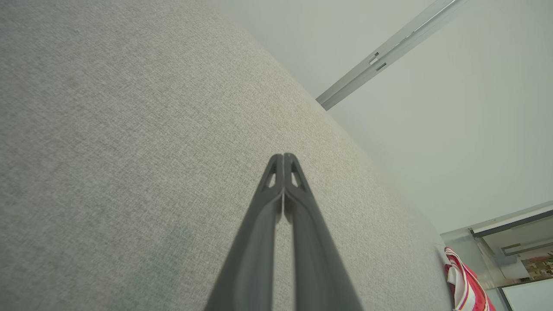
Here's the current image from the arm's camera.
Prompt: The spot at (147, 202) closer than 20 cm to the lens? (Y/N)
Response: Y

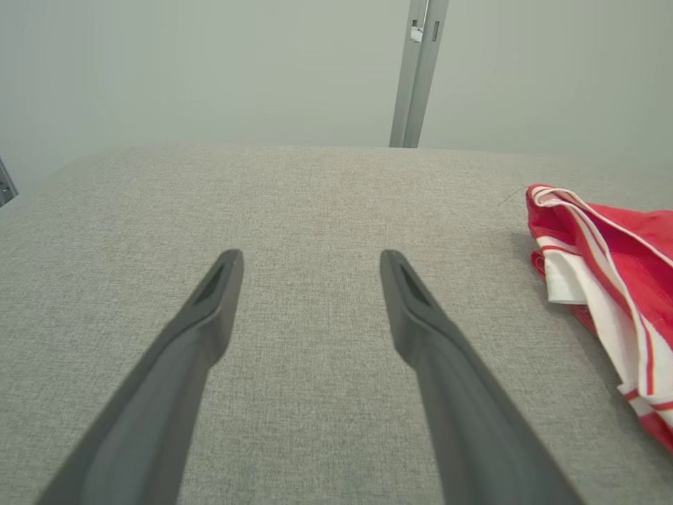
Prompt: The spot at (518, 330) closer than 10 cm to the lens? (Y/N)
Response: N

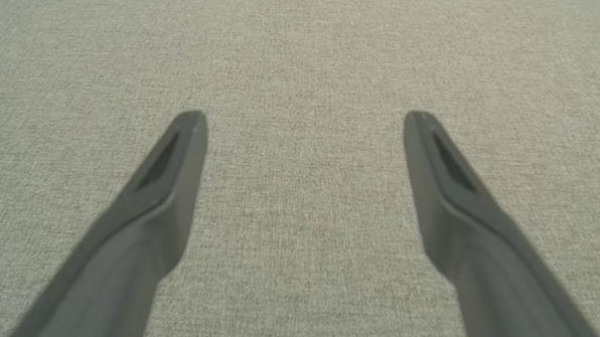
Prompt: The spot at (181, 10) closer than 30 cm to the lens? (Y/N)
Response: N

